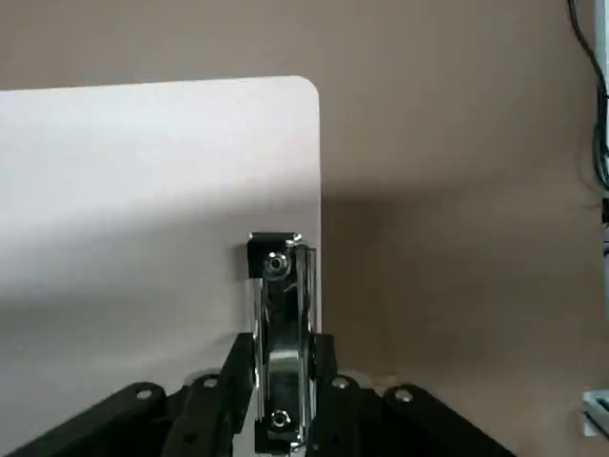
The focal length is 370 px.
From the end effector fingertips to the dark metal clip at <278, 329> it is 14 millimetres.
